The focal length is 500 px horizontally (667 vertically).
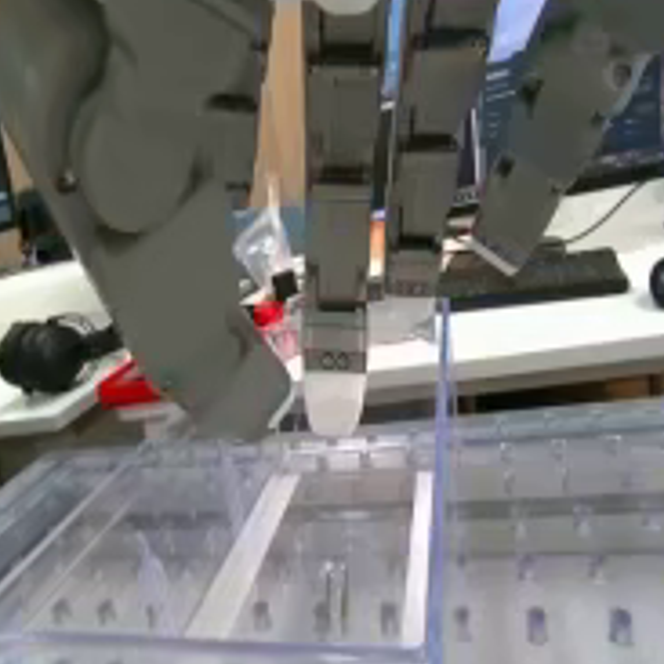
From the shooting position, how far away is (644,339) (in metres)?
0.505

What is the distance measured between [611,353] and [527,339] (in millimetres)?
83

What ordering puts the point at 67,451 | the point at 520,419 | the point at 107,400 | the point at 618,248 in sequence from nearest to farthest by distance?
the point at 520,419 < the point at 67,451 < the point at 107,400 < the point at 618,248

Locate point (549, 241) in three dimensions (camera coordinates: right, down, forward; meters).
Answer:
(0.379, -0.119, 0.879)

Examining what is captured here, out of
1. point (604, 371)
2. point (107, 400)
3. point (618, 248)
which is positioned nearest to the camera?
point (604, 371)

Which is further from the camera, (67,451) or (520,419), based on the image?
(67,451)

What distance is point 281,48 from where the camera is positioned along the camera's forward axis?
2442 millimetres

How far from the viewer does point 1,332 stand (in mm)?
1041

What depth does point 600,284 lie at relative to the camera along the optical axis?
64.1cm

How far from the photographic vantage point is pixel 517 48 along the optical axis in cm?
82.9

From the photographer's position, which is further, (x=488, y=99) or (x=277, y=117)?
(x=277, y=117)

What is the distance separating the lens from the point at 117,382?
2.124 feet

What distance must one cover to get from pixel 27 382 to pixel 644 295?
860 mm

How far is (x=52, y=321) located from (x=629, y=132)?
92.4cm

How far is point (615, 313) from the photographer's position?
57.4 centimetres

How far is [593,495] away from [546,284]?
1.645 ft

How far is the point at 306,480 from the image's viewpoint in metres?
0.259

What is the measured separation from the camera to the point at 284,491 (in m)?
0.250

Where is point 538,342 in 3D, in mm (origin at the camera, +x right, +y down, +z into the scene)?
(225, 9, 547)

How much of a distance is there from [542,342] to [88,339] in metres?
0.689

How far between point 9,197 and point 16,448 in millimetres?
780

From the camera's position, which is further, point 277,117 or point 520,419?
point 277,117

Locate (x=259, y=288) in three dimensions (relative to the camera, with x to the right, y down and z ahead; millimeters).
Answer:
(-151, -68, 1030)
